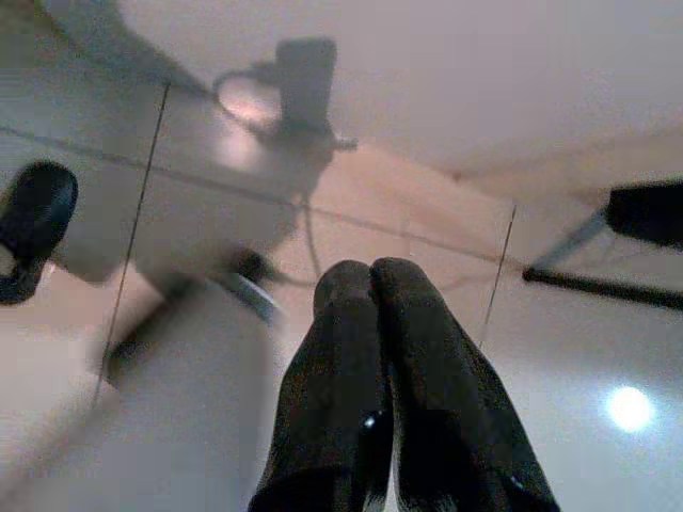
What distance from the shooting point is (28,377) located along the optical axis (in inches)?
21.98

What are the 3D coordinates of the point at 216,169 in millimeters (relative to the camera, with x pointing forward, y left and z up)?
(614, 176, 119)

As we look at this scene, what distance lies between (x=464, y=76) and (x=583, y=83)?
0.09 m

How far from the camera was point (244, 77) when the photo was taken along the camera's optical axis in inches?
19.77

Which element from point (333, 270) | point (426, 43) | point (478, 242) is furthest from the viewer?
point (478, 242)

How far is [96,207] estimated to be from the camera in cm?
57.9

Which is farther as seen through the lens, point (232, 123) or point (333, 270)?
point (232, 123)

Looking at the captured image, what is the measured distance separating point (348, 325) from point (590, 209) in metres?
0.88

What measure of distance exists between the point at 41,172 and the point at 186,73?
0.689 feet

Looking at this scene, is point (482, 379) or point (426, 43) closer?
point (482, 379)

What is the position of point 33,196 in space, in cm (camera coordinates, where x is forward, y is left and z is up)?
(50.3, 35.7, 6.5)

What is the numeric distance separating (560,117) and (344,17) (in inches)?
8.60

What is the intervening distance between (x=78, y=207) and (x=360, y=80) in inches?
16.21

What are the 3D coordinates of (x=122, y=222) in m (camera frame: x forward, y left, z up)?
(0.589, 0.297, 0.041)

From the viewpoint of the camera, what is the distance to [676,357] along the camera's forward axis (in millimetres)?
878

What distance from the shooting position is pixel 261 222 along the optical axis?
25.10 inches

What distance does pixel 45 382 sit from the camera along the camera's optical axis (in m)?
0.56

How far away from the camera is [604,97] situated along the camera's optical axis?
1.085ft

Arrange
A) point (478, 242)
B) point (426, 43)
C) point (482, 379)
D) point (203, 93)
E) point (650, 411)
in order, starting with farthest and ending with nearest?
point (650, 411)
point (478, 242)
point (203, 93)
point (426, 43)
point (482, 379)

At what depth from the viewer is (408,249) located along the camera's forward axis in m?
0.71

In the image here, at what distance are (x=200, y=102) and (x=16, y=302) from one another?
1.109 ft

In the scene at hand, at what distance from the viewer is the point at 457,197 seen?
730mm

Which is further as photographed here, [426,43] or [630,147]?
[630,147]
